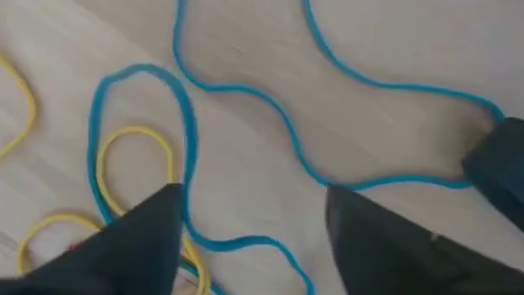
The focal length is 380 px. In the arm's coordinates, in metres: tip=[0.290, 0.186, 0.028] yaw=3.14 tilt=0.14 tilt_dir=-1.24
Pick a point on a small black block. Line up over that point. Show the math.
Small black block: pixel (521, 169)
Going straight down, the gripper lands at: (256, 166)
Offset right in the picture ≈ 0.084 m
Offset up in the picture ≈ 0.006 m
Picture right, in the arm's axes = (cos(yaw), sin(yaw)) = (cos(3.14), sin(3.14)) = (-1.000, 0.002)
Picture up, in the arm's axes = (-sin(yaw), cos(yaw)) = (-0.002, -1.000)
Move = offset right × picture right + offset up × picture up = 0.084 × (-1.000, 0.002) + 0.006 × (-0.002, -1.000) = (-0.084, -0.006) m
Target = tip + move = (0.290, 0.186) + (-0.084, -0.006) = (0.206, 0.180) m
Length of the move = √((-0.084)² + (-0.006)²) = 0.084 m
Lined up already (within 0.02 m)? 0.084 ≥ 0.02, so no
